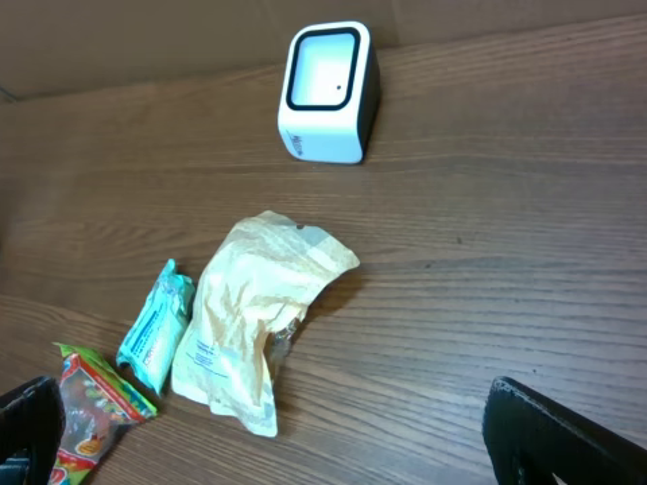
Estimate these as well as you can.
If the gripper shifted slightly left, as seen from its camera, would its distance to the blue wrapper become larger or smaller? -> Smaller
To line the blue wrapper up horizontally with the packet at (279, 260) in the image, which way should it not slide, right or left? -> Left
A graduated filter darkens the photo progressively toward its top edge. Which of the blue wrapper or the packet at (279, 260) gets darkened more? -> The packet
